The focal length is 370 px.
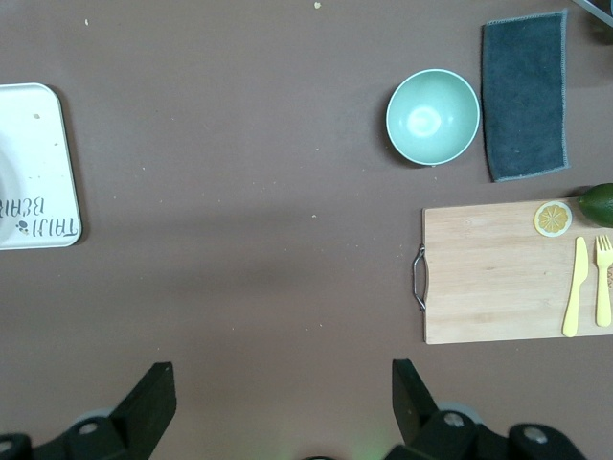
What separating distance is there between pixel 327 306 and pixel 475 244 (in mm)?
267

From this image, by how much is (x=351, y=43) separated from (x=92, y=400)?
78.5cm

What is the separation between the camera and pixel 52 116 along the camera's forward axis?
0.60 m

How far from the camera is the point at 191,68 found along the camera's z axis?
0.58m

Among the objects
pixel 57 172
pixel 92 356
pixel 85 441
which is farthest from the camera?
pixel 92 356

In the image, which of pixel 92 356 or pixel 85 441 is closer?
pixel 85 441

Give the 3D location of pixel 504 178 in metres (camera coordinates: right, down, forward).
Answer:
(0.311, -0.084, 0.587)

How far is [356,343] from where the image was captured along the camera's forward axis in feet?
2.15

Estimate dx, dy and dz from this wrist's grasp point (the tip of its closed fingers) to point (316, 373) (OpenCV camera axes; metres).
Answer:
(0.025, 0.196, 0.504)

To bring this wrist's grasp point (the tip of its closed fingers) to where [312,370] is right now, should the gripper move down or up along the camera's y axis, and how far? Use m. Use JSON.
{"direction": "down", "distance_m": 0.191}

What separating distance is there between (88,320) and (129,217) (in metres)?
0.21

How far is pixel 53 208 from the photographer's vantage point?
62.9 cm

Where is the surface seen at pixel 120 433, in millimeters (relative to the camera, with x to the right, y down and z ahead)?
(-56, 60, 109)

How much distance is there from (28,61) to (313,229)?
20.91 inches

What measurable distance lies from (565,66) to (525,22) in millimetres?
93

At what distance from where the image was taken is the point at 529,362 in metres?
0.65

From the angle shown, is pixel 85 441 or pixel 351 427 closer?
pixel 85 441

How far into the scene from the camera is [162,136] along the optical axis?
0.60 m

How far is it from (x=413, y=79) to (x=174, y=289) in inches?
20.32

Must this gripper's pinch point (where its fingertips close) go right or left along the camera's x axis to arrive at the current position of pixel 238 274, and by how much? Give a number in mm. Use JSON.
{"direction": "left", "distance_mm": 111}

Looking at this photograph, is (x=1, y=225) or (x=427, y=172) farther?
(x=1, y=225)

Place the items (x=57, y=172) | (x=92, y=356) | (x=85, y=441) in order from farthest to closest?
(x=92, y=356)
(x=57, y=172)
(x=85, y=441)

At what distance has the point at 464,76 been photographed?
1.865 feet

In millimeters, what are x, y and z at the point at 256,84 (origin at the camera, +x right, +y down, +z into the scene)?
(-82, -231, 581)

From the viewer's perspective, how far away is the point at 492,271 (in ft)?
2.00

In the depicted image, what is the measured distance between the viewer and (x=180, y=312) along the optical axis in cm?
65.7

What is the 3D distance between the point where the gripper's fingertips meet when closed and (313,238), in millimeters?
461
